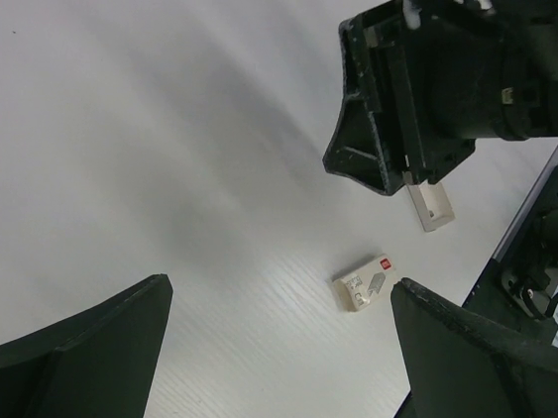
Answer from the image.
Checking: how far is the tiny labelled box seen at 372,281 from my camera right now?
0.323 m.
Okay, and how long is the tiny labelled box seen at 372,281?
0.053 m.
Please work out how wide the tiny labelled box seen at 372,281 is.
0.030 m.
